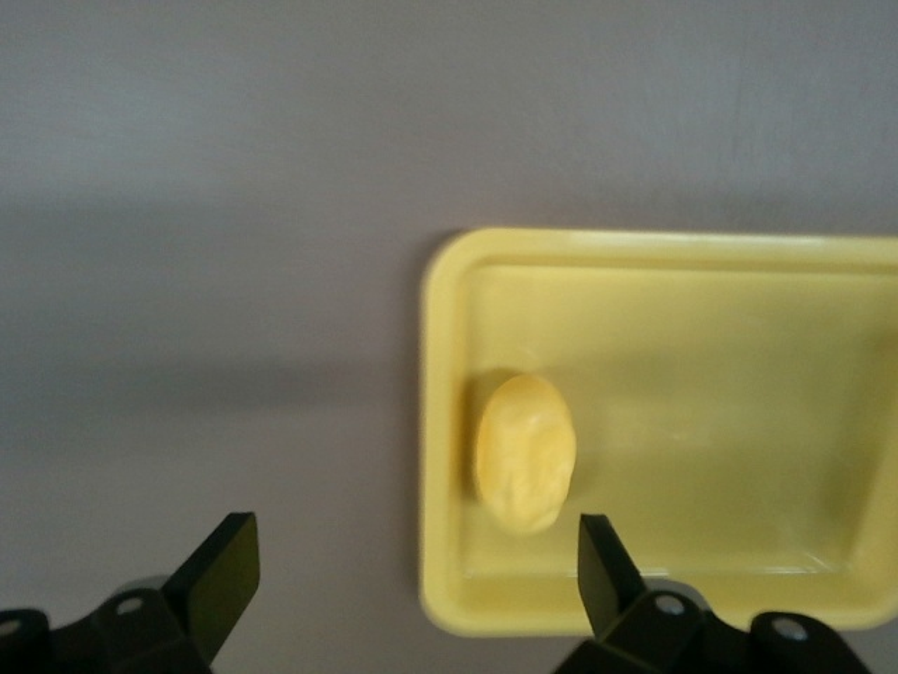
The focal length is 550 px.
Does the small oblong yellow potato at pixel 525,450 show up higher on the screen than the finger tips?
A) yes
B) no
A
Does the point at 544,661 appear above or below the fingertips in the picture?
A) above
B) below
B
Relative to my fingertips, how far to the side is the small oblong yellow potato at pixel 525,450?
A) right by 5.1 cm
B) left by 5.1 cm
A
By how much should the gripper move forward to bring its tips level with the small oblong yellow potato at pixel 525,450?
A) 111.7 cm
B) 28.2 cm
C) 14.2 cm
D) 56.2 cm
C
